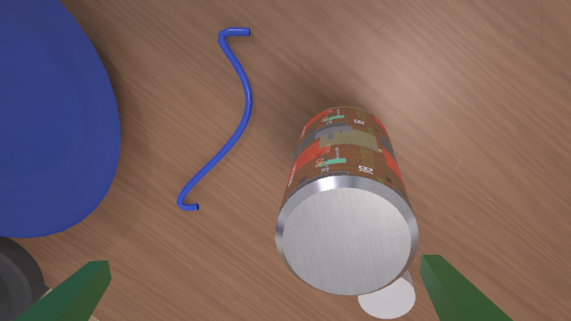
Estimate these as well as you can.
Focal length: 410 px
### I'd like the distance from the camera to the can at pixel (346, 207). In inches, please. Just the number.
7.1

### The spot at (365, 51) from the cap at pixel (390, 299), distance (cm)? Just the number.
19.0

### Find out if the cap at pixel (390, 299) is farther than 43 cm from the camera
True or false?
False

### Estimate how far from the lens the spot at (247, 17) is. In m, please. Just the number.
0.271

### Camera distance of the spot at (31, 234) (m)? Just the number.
0.335

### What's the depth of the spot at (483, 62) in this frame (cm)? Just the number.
26.4

